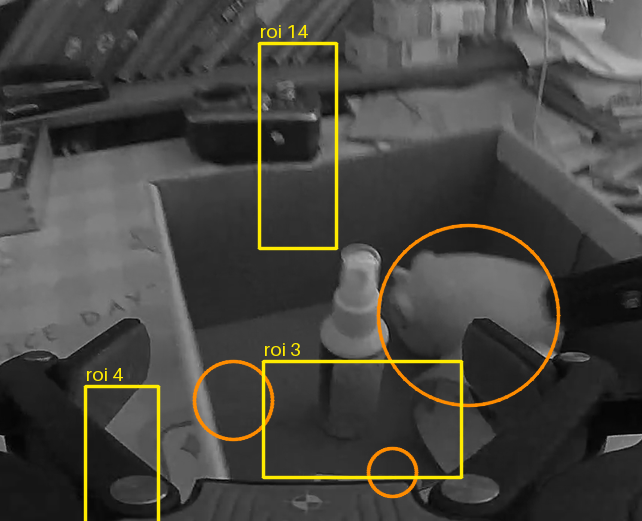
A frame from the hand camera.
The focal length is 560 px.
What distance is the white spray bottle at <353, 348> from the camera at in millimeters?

about 265 mm

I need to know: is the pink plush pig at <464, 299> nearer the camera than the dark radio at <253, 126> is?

yes

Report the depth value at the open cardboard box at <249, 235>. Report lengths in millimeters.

about 339 mm

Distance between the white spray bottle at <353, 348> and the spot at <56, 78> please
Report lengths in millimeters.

about 506 mm

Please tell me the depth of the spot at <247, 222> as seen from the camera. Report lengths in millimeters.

about 334 mm

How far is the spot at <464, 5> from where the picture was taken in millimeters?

about 661 mm

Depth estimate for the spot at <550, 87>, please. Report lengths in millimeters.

about 656 mm

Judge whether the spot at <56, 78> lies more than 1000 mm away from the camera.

no

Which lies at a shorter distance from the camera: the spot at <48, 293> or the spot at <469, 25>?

the spot at <48, 293>

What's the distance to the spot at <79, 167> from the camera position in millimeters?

about 549 mm

